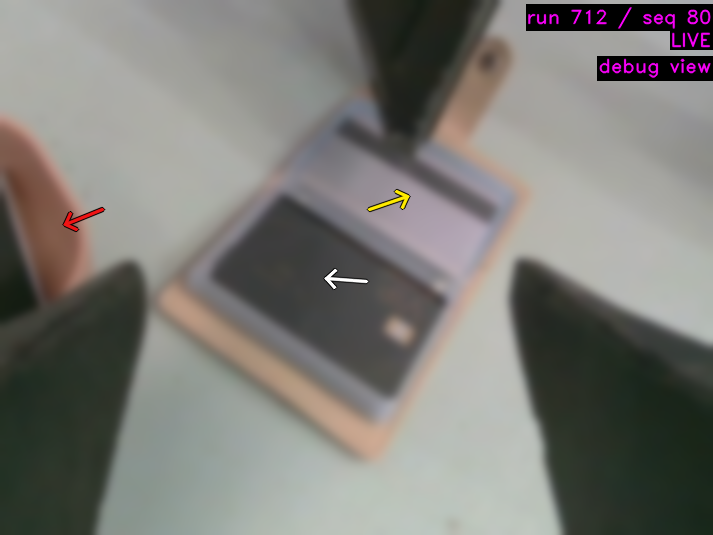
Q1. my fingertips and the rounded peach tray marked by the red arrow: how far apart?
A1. 12.4 cm.

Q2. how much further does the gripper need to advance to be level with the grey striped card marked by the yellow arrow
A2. 10.6 cm.

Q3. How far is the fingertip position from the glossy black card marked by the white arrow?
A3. 11.1 cm.

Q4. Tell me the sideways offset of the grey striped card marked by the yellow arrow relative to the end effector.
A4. 3.6 cm to the right.

